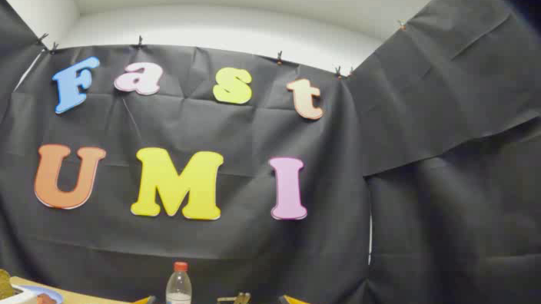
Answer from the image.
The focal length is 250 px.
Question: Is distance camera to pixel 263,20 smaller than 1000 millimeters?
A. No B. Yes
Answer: A

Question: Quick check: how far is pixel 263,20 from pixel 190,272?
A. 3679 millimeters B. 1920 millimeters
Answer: B

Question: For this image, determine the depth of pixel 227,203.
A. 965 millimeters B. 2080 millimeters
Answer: A

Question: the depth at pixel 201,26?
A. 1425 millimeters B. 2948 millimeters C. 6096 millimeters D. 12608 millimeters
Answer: A

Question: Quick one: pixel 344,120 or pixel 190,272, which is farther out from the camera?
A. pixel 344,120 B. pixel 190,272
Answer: A

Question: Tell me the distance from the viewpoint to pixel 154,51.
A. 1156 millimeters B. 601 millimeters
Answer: A

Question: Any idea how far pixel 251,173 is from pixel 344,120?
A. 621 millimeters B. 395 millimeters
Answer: A

